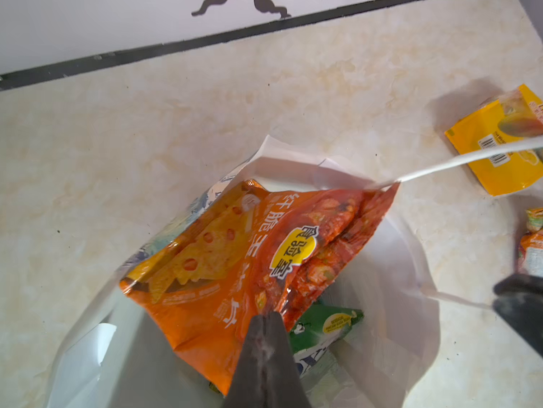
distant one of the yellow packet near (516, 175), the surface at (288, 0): The surface at (288, 0)
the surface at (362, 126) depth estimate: 44.3cm
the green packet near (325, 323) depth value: 19.8cm
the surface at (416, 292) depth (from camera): 15.0cm
